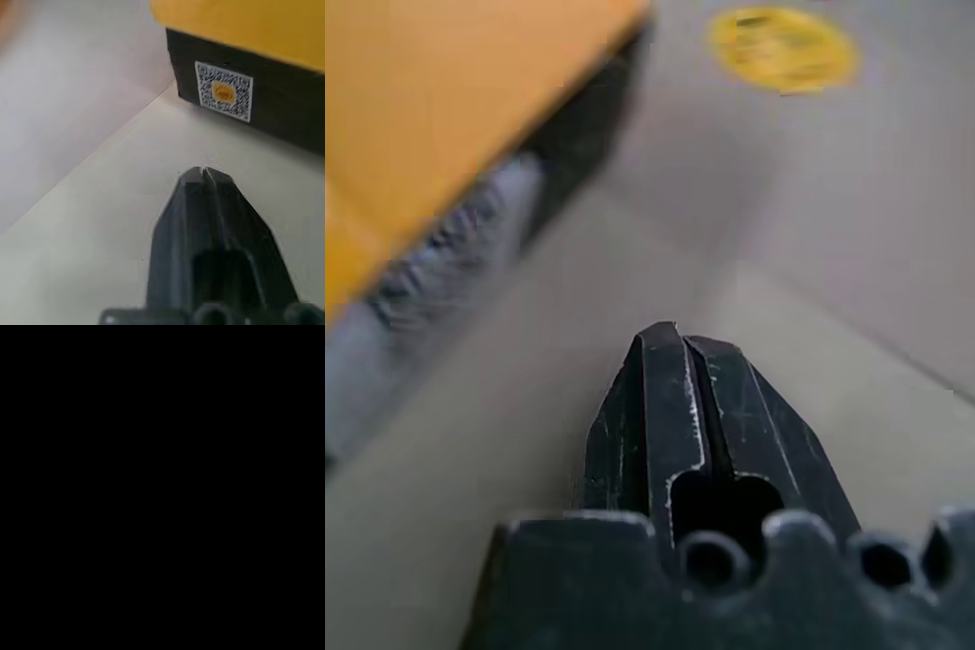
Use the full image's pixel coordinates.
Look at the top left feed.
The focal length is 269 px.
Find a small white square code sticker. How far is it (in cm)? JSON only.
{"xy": [224, 92], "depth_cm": 11.2}
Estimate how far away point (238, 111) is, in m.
0.115
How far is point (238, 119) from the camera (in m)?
0.117
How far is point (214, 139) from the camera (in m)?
0.125
